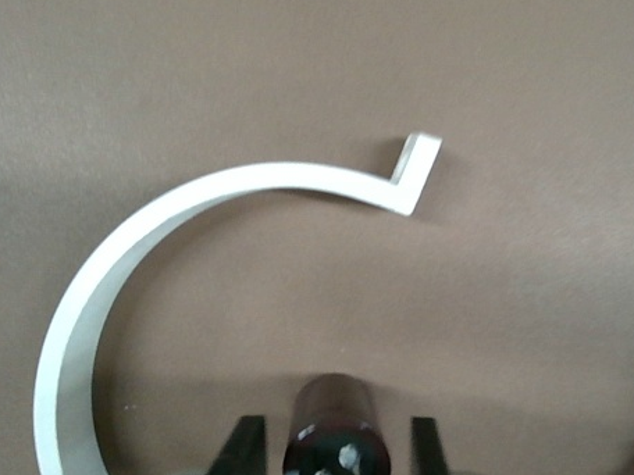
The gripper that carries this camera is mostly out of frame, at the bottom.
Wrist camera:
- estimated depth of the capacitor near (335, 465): 14 centimeters.
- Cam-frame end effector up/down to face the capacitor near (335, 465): Up.
